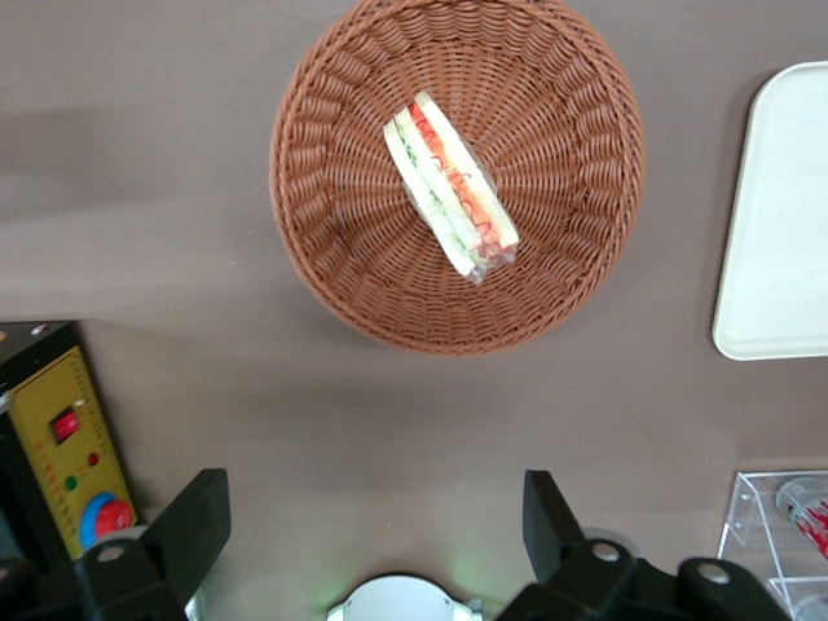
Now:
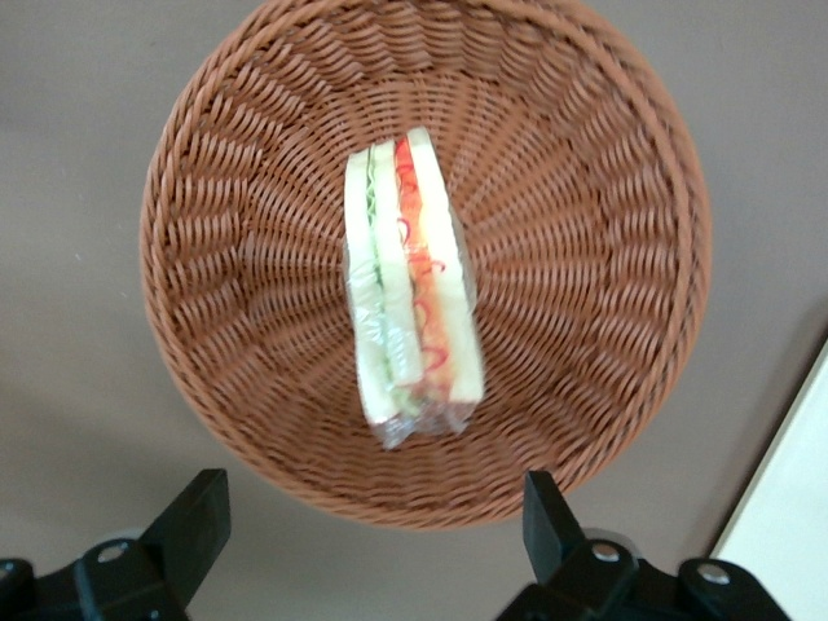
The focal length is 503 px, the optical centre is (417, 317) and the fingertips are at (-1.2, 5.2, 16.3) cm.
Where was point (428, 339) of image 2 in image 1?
[477, 219]
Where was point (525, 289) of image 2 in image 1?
[526, 168]
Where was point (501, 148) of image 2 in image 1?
[476, 82]
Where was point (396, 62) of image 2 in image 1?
[388, 53]
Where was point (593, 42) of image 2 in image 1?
out of view
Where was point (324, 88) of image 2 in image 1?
[349, 89]
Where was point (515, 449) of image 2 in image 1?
[556, 275]
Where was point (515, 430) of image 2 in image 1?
[552, 263]
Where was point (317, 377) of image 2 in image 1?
[412, 278]
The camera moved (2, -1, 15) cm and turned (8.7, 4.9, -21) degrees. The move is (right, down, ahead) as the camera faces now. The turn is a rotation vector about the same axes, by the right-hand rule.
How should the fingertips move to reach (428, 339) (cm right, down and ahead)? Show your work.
Same point in image 1: (477, 219)
Lens distortion: small
With the camera's turn undone = (477, 219) rotated by (-8.7, -4.9, 21) degrees = (451, 315)
Disparity in y = 315 − 339 = -24 px
Pixels from centre = 315 − 317 = -2 px
Depth = (focal length × move down − pixels from centre × move ahead) ÷ disparity = (503 × (-1) − (-2) × 15) ÷ (-24) = (-503 − (-30)) ÷ (-24) = -473 ÷ (-24) = 19.7 cm
Right of the camera = (x − centre x) × depth ÷ focal length = (428 − 417) × 19.7 ÷ 503 = 0.4 cm
Down from the camera = (y − centre y) × depth ÷ focal length = (339 − 317) × 19.7 ÷ 503 = 0.9 cm
Offset = (right, down, depth) − fingertips = (0.4, 0.9, 19.7) − (-1.2, 5.2, 16.3) = (1.6, -4.3, 3.4) cm
Is that point where the fingertips would close? no
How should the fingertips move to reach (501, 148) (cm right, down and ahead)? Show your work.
Same point in image 1: (476, 82)
Lens distortion: small
With the camera's turn undone = (476, 82) rotated by (-8.7, -4.9, 21) degrees = (493, 196)
Disparity in y = 196 − 148 = 48 px
Pixels from centre = 196 − 317 = -121 px
Depth = (focal length × move down − pixels from centre × move ahead) ÷ disparity = (503 × (-1) − (-121) × 15) ÷ 48 = (-503 − (-1815)) ÷ 48 = 1312 ÷ 48 = 27.3 cm
Right of the camera = (x − centre x) × depth ÷ focal length = (501 − 417) × 27.3 ÷ 503 = 4.6 cm
Down from the camera = (y − centre y) × depth ÷ focal length = (148 − 317) × 27.3 ÷ 503 = -9.2 cm
Offset = (right, down, depth) − fingertips = (4.6, -9.2, 27.3) − (-1.2, 5.2, 16.3) = (5.8, -14.4, 11.0) cm
Is that point where the fingertips would close? no
